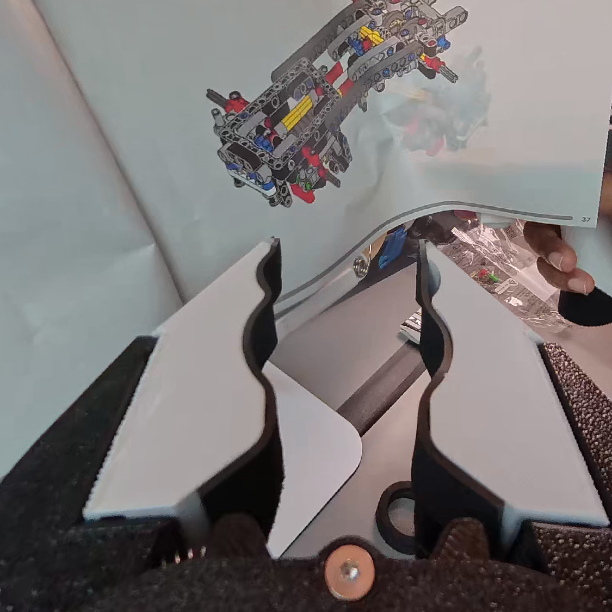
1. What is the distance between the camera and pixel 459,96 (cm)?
19.9 centimetres
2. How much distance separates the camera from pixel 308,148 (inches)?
7.7 inches
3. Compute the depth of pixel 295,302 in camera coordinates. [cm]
20.4 centimetres
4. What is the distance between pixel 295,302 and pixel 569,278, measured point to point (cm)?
16.8 centimetres
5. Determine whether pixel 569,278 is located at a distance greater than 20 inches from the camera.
No
